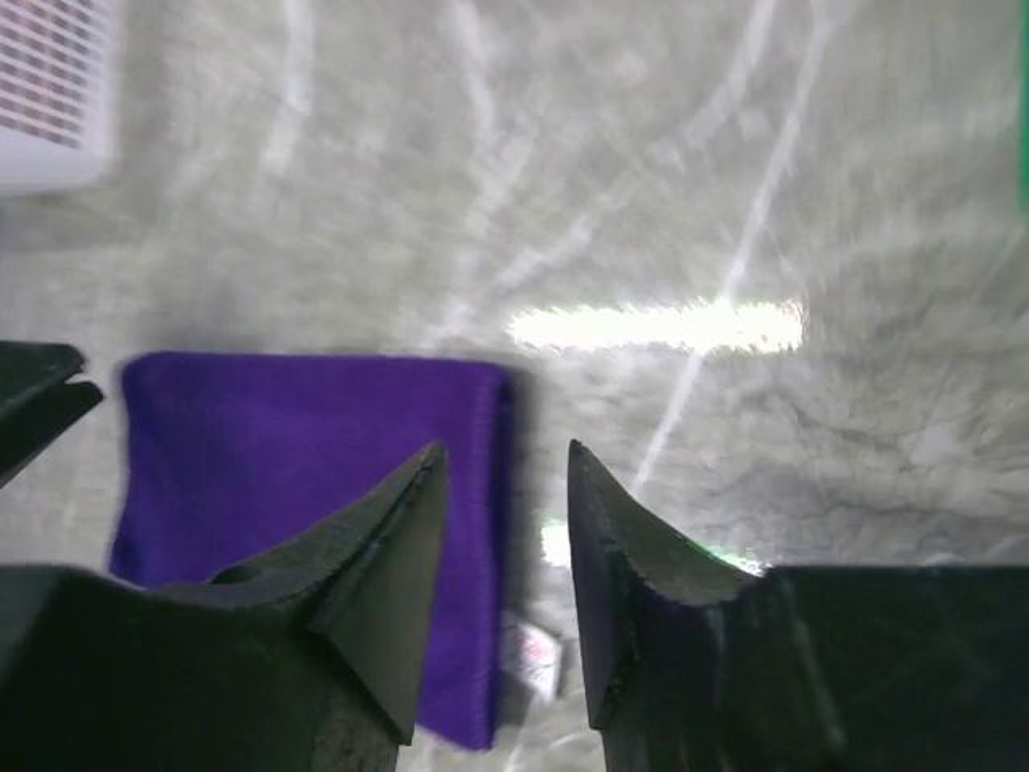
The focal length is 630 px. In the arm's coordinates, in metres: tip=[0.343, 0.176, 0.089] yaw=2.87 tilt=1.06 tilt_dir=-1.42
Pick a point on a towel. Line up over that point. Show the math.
Towel: pixel (251, 446)
Where the gripper would land: (651, 445)
Gap right in the image ≈ -0.212 m
Gap up in the image ≈ -0.006 m
Image right, in the arm's axes = (cos(yaw), sin(yaw)) = (cos(2.87), sin(2.87)) = (-0.963, 0.268)
Image up, in the arm's axes = (-sin(yaw), cos(yaw)) = (-0.268, -0.963)
Move = gap right × image right + gap up × image up = -0.212 × (-0.963, 0.268) + (-0.006) × (-0.268, -0.963) = (0.206, -0.051) m
New position = tip + move = (0.343, 0.176) + (0.206, -0.051) = (0.549, 0.125) m
Length of the move = √(0.206² + (-0.051)²) = 0.212 m
Lined up before moving (within 0.02 m)? 0.212 ≥ 0.02, so no
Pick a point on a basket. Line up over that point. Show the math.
Basket: pixel (58, 65)
Where the gripper would land: (651, 445)
Gap right in the image ≈ -0.382 m
Gap up in the image ≈ 0.233 m
Image right, in the arm's axes = (cos(yaw), sin(yaw)) = (cos(2.87), sin(2.87)) = (-0.963, 0.268)
Image up, in the arm's axes = (-sin(yaw), cos(yaw)) = (-0.268, -0.963)
Move = gap right × image right + gap up × image up = -0.382 × (-0.963, 0.268) + 0.233 × (-0.268, -0.963) = (0.305, -0.327) m
New position = tip + move = (0.343, 0.176) + (0.305, -0.327) = (0.648, -0.151) m
Length of the move = √(0.305² + (-0.327)²) = 0.447 m
Lined up before moving (within 0.02 m)? 0.447 ≥ 0.02, so no
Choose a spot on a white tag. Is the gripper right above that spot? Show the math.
White tag: pixel (531, 655)
Where the gripper would land: (651, 445)
Gap right in the image ≈ -0.050 m
Gap up in the image ≈ -0.080 m
Image right, in the arm's axes = (cos(yaw), sin(yaw)) = (cos(2.87), sin(2.87)) = (-0.963, 0.268)
Image up, in the arm's axes = (-sin(yaw), cos(yaw)) = (-0.268, -0.963)
Move = gap right × image right + gap up × image up = -0.050 × (-0.963, 0.268) + (-0.080) × (-0.268, -0.963) = (0.070, 0.064) m
New position = tip + move = (0.343, 0.176) + (0.070, 0.064) = (0.413, 0.240) m
Length of the move = √(0.070² + 0.064²) = 0.095 m
Lined up (within 0.02 m)? 0.095 ≥ 0.02, so no
